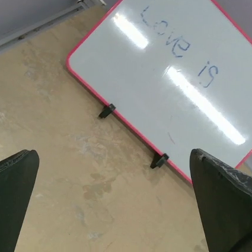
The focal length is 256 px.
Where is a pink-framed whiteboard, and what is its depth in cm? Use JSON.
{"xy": [185, 74], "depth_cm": 51.0}
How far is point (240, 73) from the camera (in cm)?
51.6
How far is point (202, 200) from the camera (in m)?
0.123
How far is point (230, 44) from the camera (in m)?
0.508
